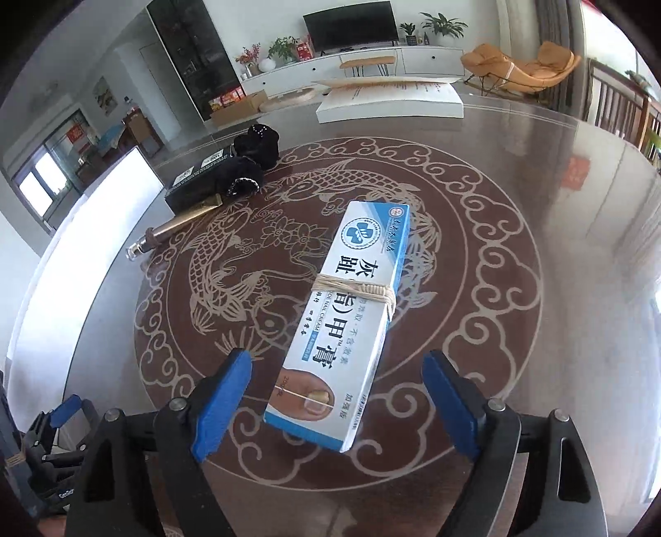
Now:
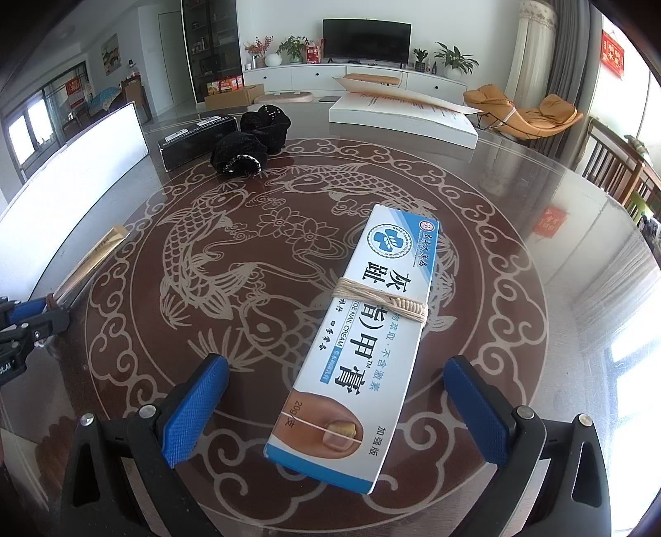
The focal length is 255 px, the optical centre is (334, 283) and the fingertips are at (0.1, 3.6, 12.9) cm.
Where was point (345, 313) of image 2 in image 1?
[321, 303]
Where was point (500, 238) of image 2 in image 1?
[487, 205]
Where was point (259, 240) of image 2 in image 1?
[263, 250]
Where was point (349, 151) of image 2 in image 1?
[337, 150]
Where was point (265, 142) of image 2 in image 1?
[258, 160]
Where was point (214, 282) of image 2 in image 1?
[230, 292]
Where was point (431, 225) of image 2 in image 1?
[401, 210]
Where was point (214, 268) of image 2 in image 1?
[230, 281]
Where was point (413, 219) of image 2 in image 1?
[384, 208]
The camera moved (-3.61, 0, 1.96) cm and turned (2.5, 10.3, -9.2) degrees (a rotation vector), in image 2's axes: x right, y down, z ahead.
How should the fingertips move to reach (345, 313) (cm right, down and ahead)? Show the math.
Match in image 1: (321, 303)
Lens distortion: small
Without the rotation = (321, 303) rotated by (-2.5, -10.3, 9.2) degrees = (270, 309)
Disparity in x = 270 − 345 = -75 px
Pixels from centre = 270 − 334 = -64 px
Depth = (focal length × move right − pixels from centre × move ahead) / disparity = (255 × (-3.61) − (-64) × 1.96) / (-75) = (-920.55 − (-125.44)) / (-75) = -795.11 / (-75) = 10.6 cm
Right of the camera = (x − centre x) × depth / focal length = (345 − 334) × 10.6 / 255 = 0.5 cm
Down from the camera = (y − centre y) × depth / focal length = (313 − 283) × 10.6 / 255 = 1.2 cm
Offset = (right, down, depth) − fingertips = (0.5, 1.2, 10.6) − (0.1, 3.6, 12.9) = (0.4, -2.4, -2.3) cm
Between the fingers? no
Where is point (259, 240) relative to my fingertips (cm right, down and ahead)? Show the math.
Match in image 1: (263, 250)
Lens distortion: small
Without the rotation = (263, 250) rotated by (-2.5, -10.3, 9.2) degrees = (217, 244)
Disparity in x = 217 − 259 = -42 px
Pixels from centre = 217 − 334 = -117 px
Depth = (focal length × move right − pixels from centre × move ahead) / disparity = (255 × (-3.61) − (-117) × 1.96) / (-42) = (-920.55 − (-229.32)) / (-42) = -691.23 / (-42) = 16.5 cm
Right of the camera ≈ -5.1 cm
Down from the camera ≈ -3.0 cm
Offset = (right, down, depth) − fingertips = (-5.1, -3.0, 16.5) − (0.1, 3.6, 12.9) = (-5.2, -6.6, 3.6) cm
Between the fingers? no
